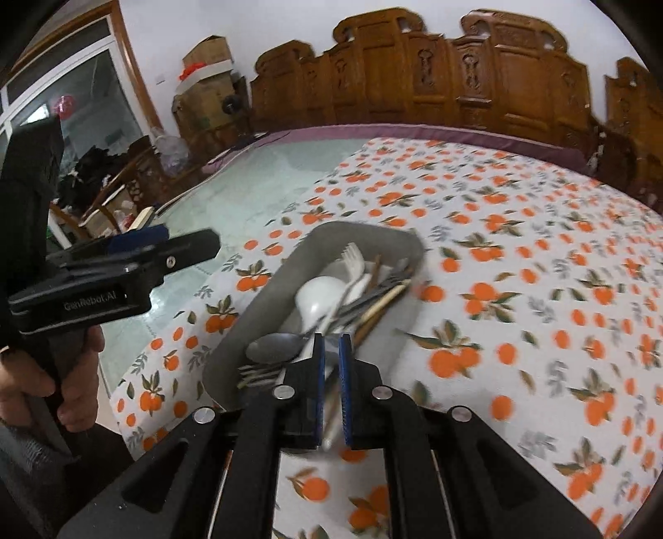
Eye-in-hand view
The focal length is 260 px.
distance from the surface at [408, 196] to the surface at [533, 213] is roughly twenty centimetres
The surface at [195, 168] appears at a camera distance of one hundred forty-nine centimetres.
The camera is separated from the surface at [526, 282] by twenty-one centimetres.
The surface at [533, 213] lies at roughly twenty-eight centimetres from the camera.
